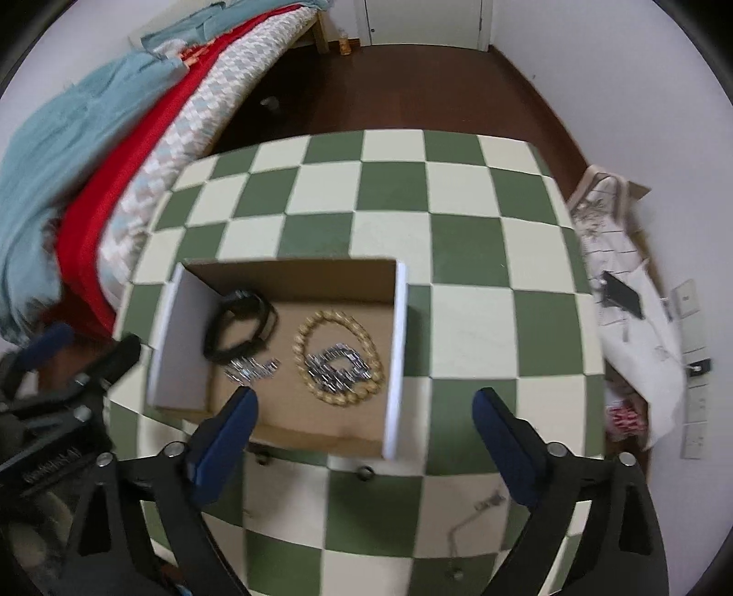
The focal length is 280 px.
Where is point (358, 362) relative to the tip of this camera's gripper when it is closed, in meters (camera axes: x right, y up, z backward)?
(-0.006, -0.004, -0.095)

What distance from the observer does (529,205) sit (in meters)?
0.262

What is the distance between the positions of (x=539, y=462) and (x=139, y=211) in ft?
1.836

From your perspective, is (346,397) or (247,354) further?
(247,354)

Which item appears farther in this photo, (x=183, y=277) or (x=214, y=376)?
(x=214, y=376)

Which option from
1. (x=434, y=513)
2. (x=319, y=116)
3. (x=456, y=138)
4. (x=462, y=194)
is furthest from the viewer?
(x=319, y=116)

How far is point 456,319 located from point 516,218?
0.137m

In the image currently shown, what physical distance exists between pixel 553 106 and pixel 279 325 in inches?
59.37

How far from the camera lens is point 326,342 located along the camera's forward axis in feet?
0.770

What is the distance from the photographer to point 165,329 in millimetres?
180

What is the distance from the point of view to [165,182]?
38.0 centimetres

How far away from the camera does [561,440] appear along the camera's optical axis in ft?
0.604

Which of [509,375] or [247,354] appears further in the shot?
[247,354]

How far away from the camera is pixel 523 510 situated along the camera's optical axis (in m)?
0.169

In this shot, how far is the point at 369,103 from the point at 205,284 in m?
1.255

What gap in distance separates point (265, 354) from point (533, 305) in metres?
0.247

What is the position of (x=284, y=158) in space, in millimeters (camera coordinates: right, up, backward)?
(-106, 202, -323)

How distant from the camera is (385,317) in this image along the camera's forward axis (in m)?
0.236

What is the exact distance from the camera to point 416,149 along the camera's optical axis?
0.303m

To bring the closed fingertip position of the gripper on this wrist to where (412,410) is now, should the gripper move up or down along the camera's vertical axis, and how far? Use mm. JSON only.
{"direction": "down", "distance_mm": 41}

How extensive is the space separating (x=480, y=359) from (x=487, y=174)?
214 mm

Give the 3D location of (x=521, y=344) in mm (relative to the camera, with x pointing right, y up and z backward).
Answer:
(135, -29, -217)

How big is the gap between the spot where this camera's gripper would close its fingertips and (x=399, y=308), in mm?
55

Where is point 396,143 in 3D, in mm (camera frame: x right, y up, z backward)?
(39, 212, -310)

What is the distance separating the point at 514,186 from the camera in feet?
0.894

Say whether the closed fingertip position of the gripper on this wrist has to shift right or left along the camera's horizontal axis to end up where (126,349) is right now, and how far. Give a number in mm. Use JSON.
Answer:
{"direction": "left", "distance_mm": 125}

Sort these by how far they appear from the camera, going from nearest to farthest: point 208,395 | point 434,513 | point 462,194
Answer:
point 434,513
point 208,395
point 462,194
